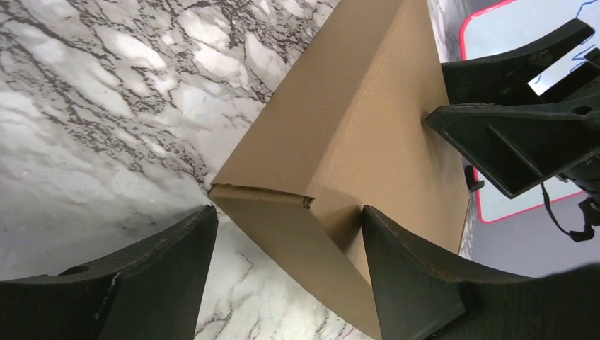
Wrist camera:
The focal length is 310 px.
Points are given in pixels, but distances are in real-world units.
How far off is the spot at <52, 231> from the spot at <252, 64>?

12.0 cm

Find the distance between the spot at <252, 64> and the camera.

17.1 cm

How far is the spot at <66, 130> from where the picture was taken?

10.7 cm

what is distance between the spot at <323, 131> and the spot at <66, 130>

9.7 cm

